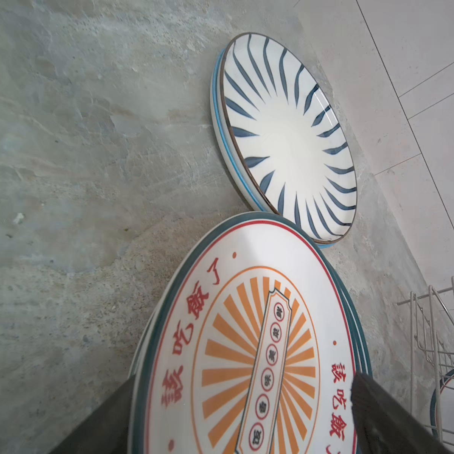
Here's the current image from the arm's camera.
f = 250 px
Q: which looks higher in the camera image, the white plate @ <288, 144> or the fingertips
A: the white plate @ <288, 144>
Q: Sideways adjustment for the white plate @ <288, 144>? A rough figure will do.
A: right: 4cm
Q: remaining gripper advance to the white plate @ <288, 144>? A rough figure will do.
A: 21cm
